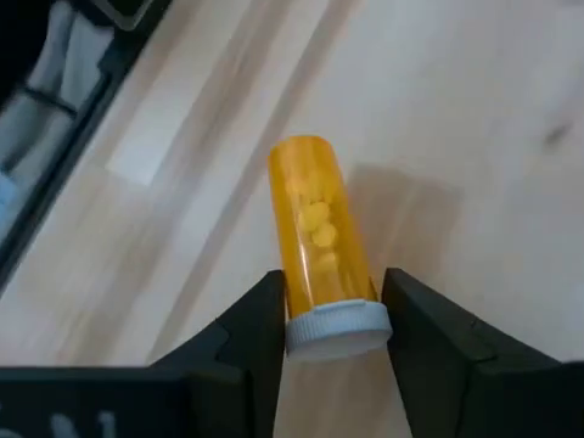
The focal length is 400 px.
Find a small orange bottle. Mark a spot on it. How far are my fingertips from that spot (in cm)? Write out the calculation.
Where the fingertips would meet: pixel (333, 288), depth ≈ 10.9 cm
Small orange bottle: pixel (340, 327), depth ≈ 8.6 cm
Forward = object depth - fingertip depth = 8.6 - 10.9 = -2.3 cm
Right of the fingertips ≈ -0.1 cm
Down from the fingertips ≈ 0.5 cm
Distance = sqrt(forward^2 + right^2 + down^2) = sqrt((-2.3)^2 + (-0.1)^2 + 0.5^2) = 2.4 cm
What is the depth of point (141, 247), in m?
0.166
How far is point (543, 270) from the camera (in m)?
0.107
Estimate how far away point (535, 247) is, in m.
0.110
